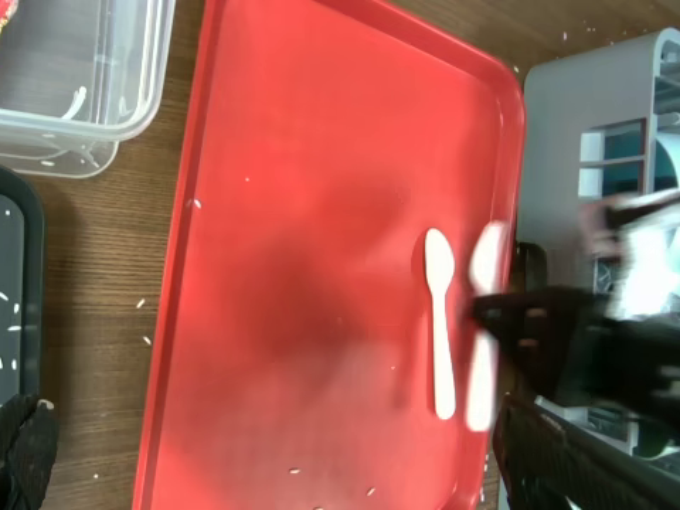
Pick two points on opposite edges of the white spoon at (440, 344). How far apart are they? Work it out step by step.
True span: about 15.6 cm
Opposite edges: (439, 231), (441, 418)
Span in the image = sqrt((441 - 439)^2 + (418 - 231)^2) = 187 px
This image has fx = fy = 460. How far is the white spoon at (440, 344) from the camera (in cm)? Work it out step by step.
Distance = focal length * true span / span in the image = 460 * 15.6 / 187 = 38.4 cm
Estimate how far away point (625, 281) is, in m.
0.260
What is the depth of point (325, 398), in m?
0.333
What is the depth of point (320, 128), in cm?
32.4
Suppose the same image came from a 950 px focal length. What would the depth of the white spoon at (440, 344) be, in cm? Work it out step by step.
Distance = focal length * true span / span in the image = 950 * 15.6 / 187 = 79.3 cm
